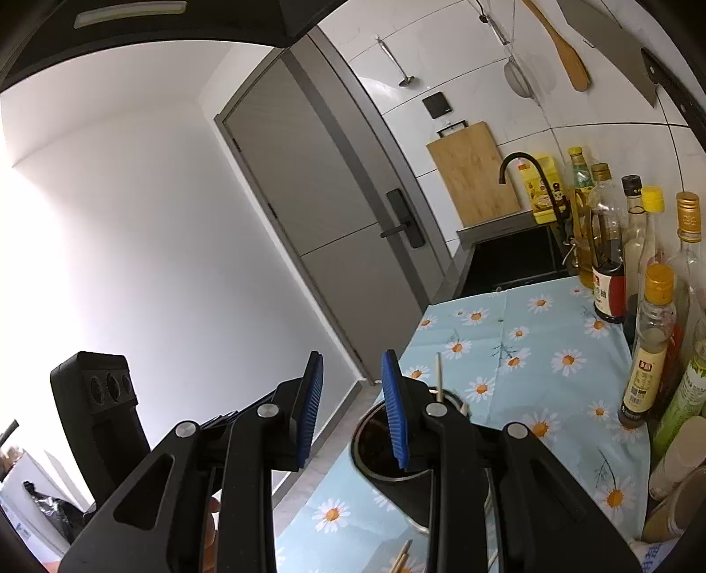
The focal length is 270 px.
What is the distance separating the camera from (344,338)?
1833 mm

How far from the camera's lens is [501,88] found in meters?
0.668

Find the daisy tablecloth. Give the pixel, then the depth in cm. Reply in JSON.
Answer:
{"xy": [544, 366], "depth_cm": 34.3}

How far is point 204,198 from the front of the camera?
4.403 feet

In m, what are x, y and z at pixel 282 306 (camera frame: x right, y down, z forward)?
(-0.430, 0.122, 1.629)

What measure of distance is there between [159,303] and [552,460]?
1429 millimetres

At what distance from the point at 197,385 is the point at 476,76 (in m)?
1.809

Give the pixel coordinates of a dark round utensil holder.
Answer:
(389, 460)

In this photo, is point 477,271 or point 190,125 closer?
point 477,271

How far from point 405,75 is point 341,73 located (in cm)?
30.0

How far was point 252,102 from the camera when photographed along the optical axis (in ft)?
3.939

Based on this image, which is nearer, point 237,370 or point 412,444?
point 412,444

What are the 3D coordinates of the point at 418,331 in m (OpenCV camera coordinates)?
(0.160, 0.108, 0.644)

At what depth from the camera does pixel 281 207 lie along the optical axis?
1.512 metres

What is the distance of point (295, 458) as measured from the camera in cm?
6.4

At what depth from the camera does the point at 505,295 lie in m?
0.579

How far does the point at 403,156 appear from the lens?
3.367 ft

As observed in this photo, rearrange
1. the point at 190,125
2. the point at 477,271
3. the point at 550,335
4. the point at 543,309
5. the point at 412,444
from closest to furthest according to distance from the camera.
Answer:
the point at 412,444, the point at 550,335, the point at 543,309, the point at 477,271, the point at 190,125

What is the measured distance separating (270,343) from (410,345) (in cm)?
111.2
